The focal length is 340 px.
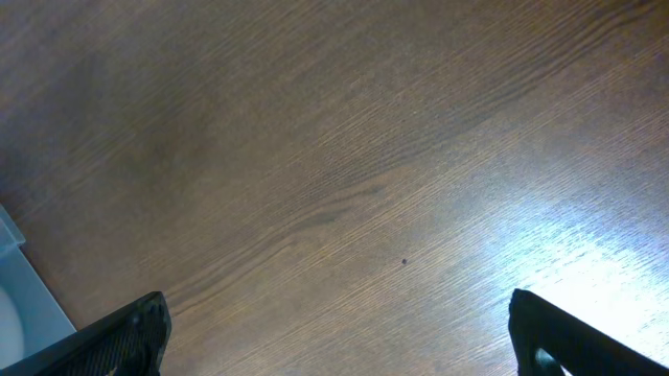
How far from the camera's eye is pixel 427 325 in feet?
1.068

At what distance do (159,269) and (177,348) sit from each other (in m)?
0.084

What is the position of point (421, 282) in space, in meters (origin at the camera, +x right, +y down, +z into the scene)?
(0.086, 0.091, 0.324)

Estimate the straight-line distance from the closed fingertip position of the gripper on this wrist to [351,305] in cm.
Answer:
25.0

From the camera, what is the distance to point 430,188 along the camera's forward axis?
31.8 centimetres

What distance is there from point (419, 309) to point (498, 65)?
240 mm

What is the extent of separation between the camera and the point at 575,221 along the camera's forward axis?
12.17 inches

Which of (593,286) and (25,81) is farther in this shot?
(25,81)

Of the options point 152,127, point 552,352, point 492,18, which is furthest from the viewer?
point 152,127

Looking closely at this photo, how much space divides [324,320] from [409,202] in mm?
142

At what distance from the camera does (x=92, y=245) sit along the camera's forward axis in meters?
0.350

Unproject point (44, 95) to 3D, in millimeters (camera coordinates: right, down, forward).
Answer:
(-296, -94, 346)

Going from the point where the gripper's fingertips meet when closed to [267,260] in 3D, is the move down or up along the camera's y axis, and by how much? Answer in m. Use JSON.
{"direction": "down", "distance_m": 0.038}

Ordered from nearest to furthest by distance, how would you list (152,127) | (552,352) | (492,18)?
(552,352) < (492,18) < (152,127)

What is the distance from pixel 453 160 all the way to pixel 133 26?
339 mm

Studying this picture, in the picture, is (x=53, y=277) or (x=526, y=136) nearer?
(x=526, y=136)

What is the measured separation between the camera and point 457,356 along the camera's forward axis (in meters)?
0.325

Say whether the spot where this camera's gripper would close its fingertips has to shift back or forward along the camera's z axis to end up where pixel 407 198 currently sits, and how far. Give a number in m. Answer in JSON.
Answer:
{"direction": "forward", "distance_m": 0.226}

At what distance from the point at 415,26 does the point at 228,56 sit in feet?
0.589

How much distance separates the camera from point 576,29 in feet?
0.986

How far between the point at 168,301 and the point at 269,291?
10.6 cm

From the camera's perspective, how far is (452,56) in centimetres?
31.1

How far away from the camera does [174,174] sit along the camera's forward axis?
33.9cm

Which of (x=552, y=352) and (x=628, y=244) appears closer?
(x=552, y=352)

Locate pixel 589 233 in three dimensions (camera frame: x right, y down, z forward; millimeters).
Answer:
(237, 43, 309)

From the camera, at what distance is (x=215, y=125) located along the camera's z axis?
13.08 inches

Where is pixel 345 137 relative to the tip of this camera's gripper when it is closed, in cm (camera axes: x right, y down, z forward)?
(1.3, -8.2, 22.8)
